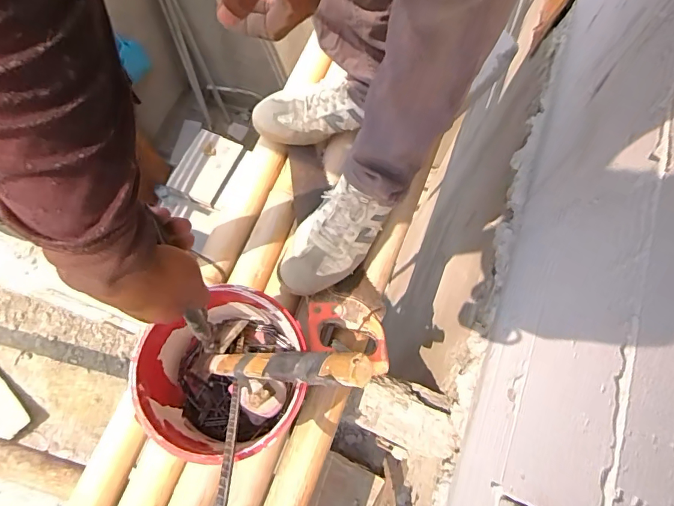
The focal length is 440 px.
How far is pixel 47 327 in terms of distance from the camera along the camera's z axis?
4.203 feet

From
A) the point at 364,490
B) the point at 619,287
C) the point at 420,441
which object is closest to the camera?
the point at 619,287

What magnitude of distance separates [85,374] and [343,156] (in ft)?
3.30

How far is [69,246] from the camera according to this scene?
0.792ft

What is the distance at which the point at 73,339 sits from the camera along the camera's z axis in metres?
1.27

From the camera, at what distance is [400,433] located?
28.96 inches

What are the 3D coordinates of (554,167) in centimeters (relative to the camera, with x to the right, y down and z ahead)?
(36.1, -14.1, 73.6)

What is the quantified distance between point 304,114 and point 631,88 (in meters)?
0.46

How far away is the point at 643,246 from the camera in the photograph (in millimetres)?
398

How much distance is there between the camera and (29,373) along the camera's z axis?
1239 millimetres

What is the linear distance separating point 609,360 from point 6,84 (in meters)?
0.46

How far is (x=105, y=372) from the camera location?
125.2 cm

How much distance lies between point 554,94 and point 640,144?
478mm

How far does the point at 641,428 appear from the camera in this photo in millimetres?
320

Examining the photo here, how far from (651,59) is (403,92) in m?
0.30

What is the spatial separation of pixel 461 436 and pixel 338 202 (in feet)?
1.40

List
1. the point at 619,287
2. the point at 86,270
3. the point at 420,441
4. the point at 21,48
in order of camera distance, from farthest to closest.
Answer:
the point at 420,441
the point at 619,287
the point at 86,270
the point at 21,48

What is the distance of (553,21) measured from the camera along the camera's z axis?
1.12m

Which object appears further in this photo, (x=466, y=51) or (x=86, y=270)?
(x=466, y=51)

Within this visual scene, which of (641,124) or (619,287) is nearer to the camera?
(619,287)

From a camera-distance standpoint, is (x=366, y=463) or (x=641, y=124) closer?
(x=641, y=124)

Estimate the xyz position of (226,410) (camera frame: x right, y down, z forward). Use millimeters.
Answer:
(-154, 220, 618)

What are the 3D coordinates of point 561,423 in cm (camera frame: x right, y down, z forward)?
(21.6, 16.4, 42.7)
